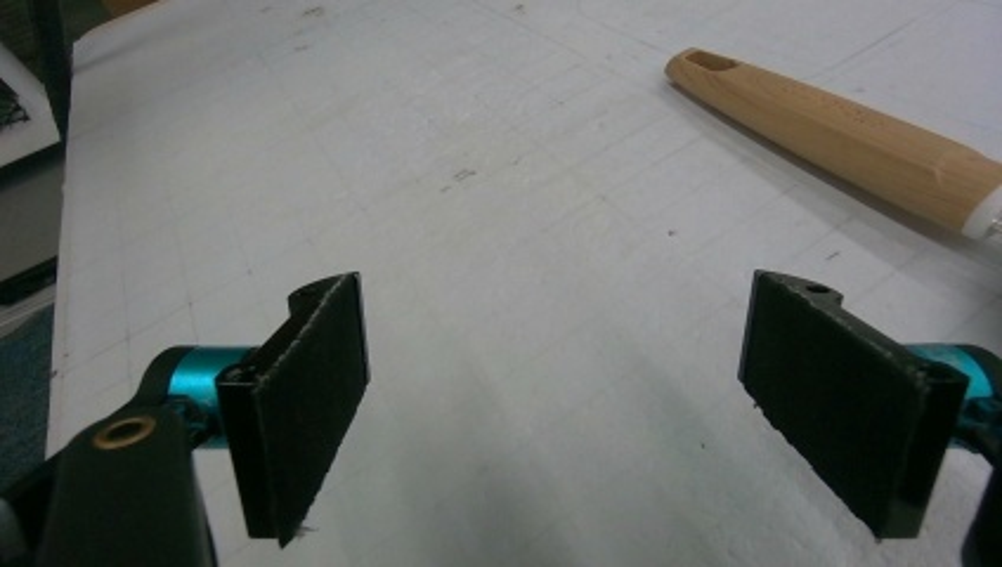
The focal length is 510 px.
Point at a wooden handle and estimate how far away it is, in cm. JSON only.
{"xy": [922, 171], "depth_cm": 13.6}
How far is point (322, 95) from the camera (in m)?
0.269
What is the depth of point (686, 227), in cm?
16.4
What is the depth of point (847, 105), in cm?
15.6
